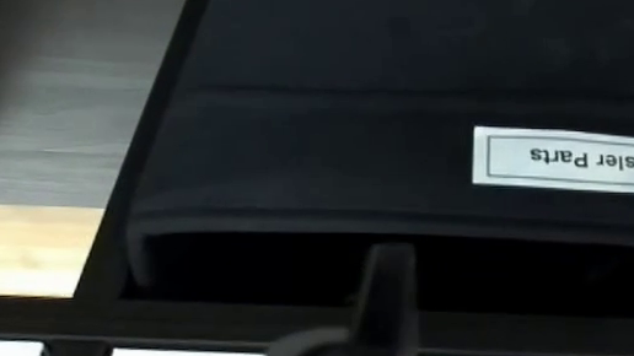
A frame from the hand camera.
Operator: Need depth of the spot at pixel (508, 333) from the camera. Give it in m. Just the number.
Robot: 0.304
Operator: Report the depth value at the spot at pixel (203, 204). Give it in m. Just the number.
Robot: 0.320
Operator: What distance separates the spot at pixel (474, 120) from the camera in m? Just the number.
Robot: 0.329
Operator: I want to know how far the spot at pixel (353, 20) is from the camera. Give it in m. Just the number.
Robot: 0.378
